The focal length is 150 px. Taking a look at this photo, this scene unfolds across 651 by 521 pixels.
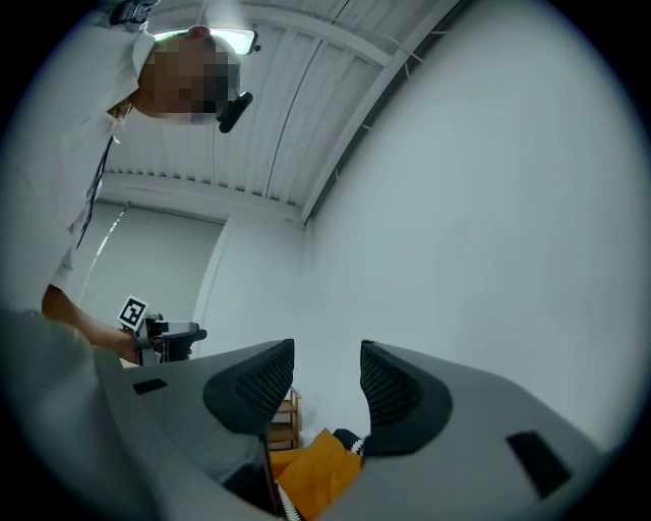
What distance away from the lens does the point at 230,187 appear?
1769 mm

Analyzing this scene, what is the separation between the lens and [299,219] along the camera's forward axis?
2.06 m

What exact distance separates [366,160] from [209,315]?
75.14 inches

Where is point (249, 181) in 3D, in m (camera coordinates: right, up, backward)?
(-0.955, 1.044, -1.732)

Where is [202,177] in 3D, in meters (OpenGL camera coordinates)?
(-1.597, 1.123, -1.558)

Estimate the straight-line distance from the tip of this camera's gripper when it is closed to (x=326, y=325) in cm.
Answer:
106.6

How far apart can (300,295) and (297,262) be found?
41.8 centimetres

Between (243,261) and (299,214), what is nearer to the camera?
(243,261)

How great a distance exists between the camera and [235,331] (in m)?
1.19

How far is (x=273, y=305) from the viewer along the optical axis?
57.26 inches

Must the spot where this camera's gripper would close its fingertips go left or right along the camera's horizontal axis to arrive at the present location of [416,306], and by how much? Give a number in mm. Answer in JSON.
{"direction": "right", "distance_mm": 351}

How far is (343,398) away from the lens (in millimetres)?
697

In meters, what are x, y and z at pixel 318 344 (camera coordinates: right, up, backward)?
(-0.037, -0.639, -1.106)

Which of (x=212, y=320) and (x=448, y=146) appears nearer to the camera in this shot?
(x=448, y=146)

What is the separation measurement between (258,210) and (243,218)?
22.8 centimetres

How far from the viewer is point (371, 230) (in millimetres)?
869

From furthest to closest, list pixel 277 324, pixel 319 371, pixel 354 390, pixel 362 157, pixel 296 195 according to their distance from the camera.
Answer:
pixel 296 195
pixel 277 324
pixel 362 157
pixel 319 371
pixel 354 390

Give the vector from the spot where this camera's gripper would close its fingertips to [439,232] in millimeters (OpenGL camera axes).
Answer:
(431, 162, -369)

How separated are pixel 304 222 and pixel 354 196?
3.624 ft

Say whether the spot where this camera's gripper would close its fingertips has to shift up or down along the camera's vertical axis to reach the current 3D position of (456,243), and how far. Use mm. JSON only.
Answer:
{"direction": "up", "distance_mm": 115}

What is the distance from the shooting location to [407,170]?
668 mm

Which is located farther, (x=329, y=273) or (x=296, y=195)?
(x=296, y=195)

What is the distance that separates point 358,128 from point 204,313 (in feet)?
7.19

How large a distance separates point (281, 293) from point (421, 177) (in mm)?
1502

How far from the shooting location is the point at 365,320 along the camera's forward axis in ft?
2.43

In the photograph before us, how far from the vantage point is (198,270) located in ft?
4.73

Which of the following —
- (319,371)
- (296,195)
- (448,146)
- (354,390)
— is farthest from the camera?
(296,195)
